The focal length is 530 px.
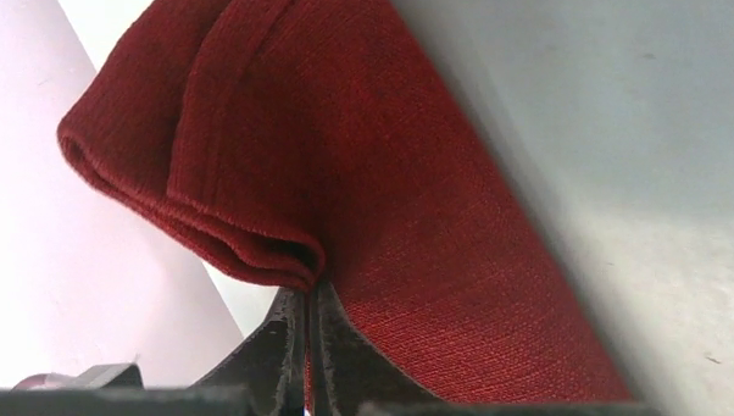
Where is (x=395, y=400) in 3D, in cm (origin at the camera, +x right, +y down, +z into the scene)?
(0.4, 2.7, 7.2)

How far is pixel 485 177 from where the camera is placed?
0.136 meters

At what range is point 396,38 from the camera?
0.436 ft

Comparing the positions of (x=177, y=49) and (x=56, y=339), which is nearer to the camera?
(x=177, y=49)

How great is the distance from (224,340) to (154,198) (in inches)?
21.69

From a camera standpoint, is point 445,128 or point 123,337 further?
point 123,337

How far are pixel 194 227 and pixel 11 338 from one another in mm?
506

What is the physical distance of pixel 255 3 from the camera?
0.399ft

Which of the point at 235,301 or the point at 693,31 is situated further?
the point at 235,301

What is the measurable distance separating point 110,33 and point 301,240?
0.322m

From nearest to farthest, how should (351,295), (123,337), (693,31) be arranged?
(693,31) < (351,295) < (123,337)

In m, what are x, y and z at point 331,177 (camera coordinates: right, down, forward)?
(-0.010, -0.008, 0.139)

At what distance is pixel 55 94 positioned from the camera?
509 millimetres

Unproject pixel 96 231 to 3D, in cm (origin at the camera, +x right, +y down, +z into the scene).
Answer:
(-29.1, 2.5, 53.8)

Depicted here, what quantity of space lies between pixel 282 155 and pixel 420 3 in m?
0.050

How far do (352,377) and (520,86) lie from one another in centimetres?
7.6

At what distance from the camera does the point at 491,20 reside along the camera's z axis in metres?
0.119

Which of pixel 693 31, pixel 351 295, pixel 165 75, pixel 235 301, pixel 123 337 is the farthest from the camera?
pixel 123 337

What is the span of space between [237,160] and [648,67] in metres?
0.084

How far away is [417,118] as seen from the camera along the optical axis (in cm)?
13.6

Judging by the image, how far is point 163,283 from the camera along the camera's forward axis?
58.1 cm

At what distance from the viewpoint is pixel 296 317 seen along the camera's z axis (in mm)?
114

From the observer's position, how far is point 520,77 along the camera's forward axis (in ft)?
0.398
